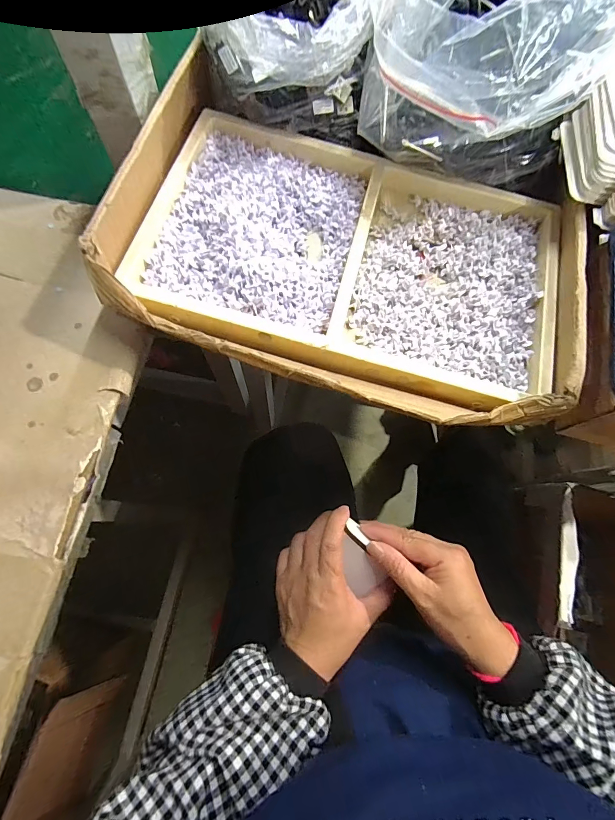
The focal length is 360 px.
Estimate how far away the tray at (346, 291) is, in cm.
28.3
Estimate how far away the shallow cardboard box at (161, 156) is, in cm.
27.3
